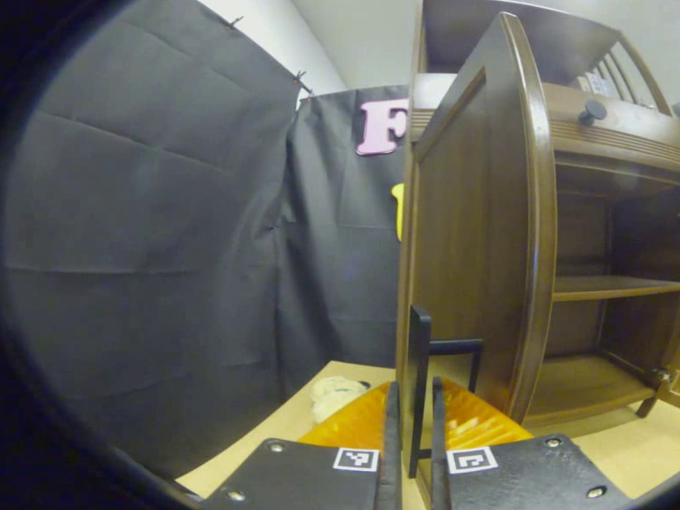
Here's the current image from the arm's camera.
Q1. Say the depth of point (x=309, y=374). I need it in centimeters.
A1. 131.5

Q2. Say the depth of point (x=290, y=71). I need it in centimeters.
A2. 138.8

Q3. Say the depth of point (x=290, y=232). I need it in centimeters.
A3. 137.2

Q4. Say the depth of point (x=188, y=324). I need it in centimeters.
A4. 88.2

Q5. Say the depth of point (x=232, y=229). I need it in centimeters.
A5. 109.7

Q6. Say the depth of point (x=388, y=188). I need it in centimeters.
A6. 129.5

